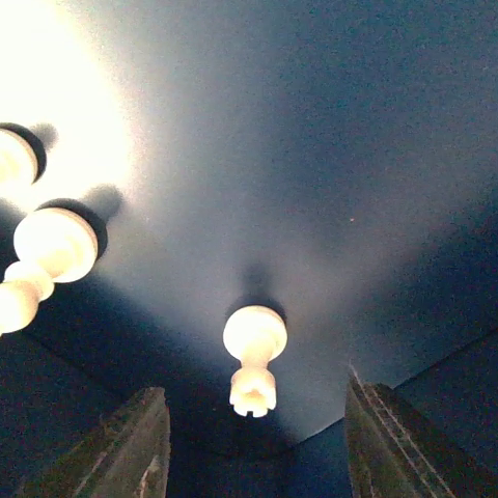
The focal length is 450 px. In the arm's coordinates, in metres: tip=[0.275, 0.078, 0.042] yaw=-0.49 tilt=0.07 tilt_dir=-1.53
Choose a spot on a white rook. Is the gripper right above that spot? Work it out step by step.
White rook: at (255, 358)
Where the gripper would land: (263, 340)
Error right in the picture ≈ -0.003 m
Error up in the picture ≈ -0.004 m
Picture right, in the arm's axes = (cos(yaw), sin(yaw)) = (cos(-0.49), sin(-0.49)) = (0.882, -0.471)
Picture up, in the arm's axes = (-sin(yaw), cos(yaw)) = (0.471, 0.882)
Move = error right × picture right + error up × picture up = -0.003 × (0.882, -0.471) + (-0.004) × (0.471, 0.882) = (-0.005, -0.002) m
New position = tip + move = (0.275, 0.078) + (-0.005, -0.002) = (0.270, 0.076) m
Length of the move = √((-0.005)² + (-0.002)²) = 0.005 m
Lined up (within 0.02 m)? 0.005 < 0.02, so yes
